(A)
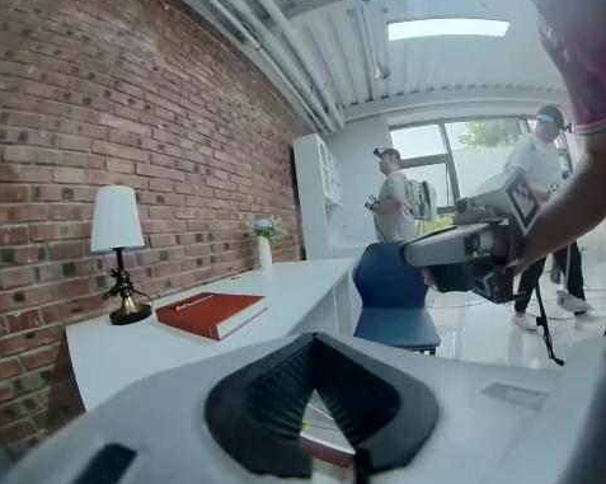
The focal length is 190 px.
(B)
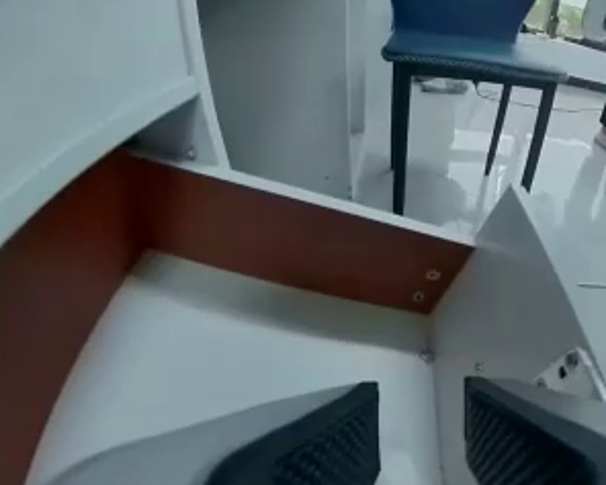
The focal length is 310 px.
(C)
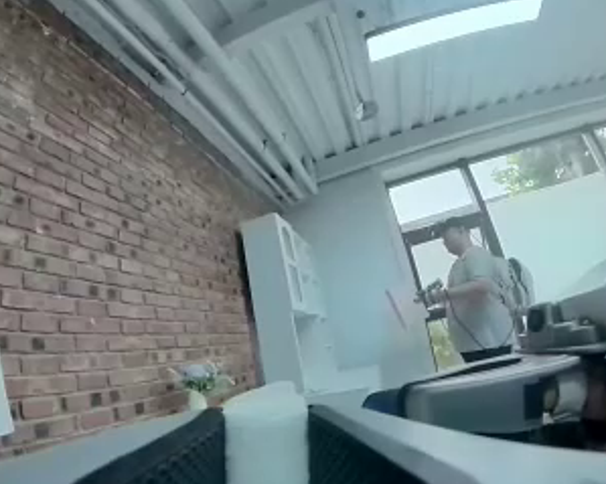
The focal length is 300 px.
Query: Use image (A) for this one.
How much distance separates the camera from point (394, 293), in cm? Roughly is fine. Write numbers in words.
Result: One hundred four centimetres.
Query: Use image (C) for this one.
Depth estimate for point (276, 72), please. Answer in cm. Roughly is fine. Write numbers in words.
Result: Two hundred twelve centimetres.
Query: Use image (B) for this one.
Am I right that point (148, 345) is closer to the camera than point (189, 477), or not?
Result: No.
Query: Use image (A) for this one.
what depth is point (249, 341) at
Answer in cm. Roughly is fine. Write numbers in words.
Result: Thirty-three centimetres.
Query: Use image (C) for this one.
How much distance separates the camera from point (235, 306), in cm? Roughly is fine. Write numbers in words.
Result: One hundred seventy-seven centimetres.
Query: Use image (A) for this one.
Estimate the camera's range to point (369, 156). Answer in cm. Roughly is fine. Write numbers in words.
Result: Two hundred sixty-seven centimetres.
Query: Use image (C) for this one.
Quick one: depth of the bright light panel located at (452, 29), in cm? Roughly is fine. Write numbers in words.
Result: One hundred fifty-five centimetres.
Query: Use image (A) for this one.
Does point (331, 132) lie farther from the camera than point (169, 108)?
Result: Yes.
